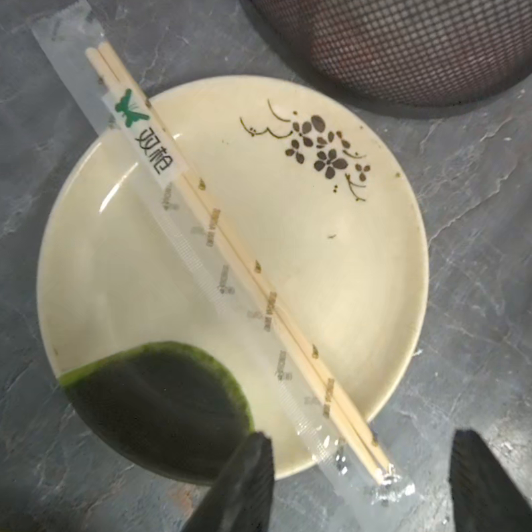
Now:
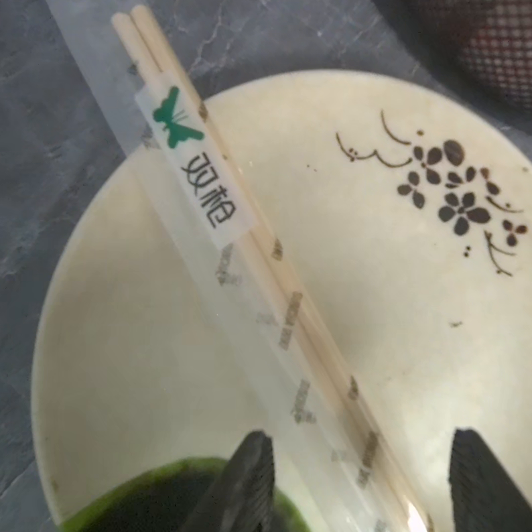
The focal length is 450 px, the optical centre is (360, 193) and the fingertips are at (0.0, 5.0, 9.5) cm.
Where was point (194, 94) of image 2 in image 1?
[142, 94]
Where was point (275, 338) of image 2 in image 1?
[204, 241]
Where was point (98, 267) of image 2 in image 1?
[80, 211]
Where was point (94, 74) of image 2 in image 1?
[74, 85]
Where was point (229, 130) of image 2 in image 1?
[167, 119]
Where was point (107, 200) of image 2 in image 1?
[84, 167]
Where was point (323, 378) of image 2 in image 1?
[239, 265]
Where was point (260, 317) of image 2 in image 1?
[193, 229]
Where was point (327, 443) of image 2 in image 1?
[244, 307]
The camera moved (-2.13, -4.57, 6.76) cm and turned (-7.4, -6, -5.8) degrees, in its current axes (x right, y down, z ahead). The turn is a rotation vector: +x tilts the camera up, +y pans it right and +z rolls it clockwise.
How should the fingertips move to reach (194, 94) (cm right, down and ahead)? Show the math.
In image 1: (142, 94)
Lens distortion: small
Corrected for the turn = (142, 94) rotated by (7.4, 6, 5.8) degrees = (204, 17)
Shift in y = 17 - 94 = -77 px
Pixels from centre = 17 - 193 = -176 px
Depth = (focal length * move down - pixels from centre * move ahead) / shift = (450 * (-4.57) - (-176) * 6.76) / (-77) = (-2056.5 - (-1189.76)) / (-77) = -866.74 / (-77) = 11.3 cm
Right of the camera: about -4.2 cm
Down from the camera: about -2.3 cm
Offset = (right, down, depth) - fingertips = (-4.2, -2.3, 11.3) - (0.0, 5.0, 9.5) = (-4.2, -7.3, 1.8) cm
Is that point where the fingertips would close? no
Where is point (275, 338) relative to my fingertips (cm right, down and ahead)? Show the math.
In image 1: (204, 241)
Lens distortion: small
Corrected for the turn = (204, 241) rotated by (7.4, 6, 5.8) degrees = (255, 169)
Shift in y = 169 - 338 = -169 px
Pixels from centre = 169 - 193 = -24 px
Depth = (focal length * move down - pixels from centre * move ahead) / shift = (450 * (-4.57) - (-24) * 6.76) / (-169) = (-2056.5 - (-162.24)) / (-169) = -1894.26 / (-169) = 11.2 cm
Right of the camera: about -2.1 cm
Down from the camera: about 3.4 cm
Offset = (right, down, depth) - fingertips = (-2.1, 3.4, 11.2) - (0.0, 5.0, 9.5) = (-2.1, -1.6, 1.7) cm
Is that point where the fingertips would close? no
